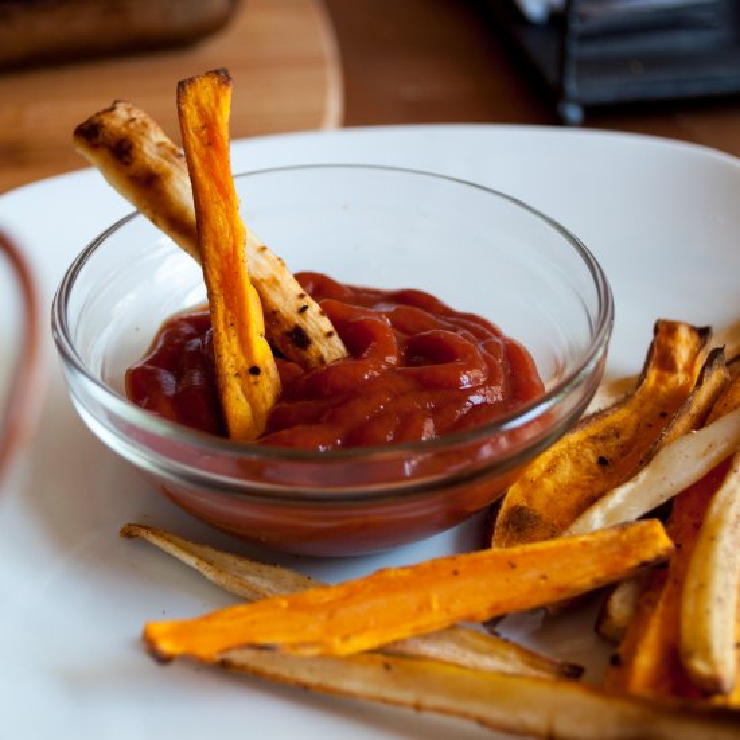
Prompt: What's the length of the vector from the pale white fry at 291,580 to the red dipping sauce at 365,386? Report lengths in cm.
Response: 3.5

